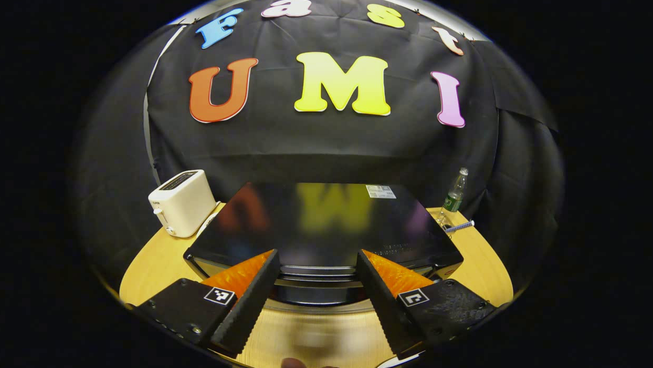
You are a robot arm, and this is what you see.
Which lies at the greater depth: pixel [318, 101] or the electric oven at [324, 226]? pixel [318, 101]
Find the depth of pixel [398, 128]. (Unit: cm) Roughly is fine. 51 cm
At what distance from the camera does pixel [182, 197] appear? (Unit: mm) 309 mm
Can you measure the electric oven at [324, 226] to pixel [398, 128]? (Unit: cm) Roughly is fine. 49 cm
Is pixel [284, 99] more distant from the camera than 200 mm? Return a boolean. true
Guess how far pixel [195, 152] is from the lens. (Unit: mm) 479 mm
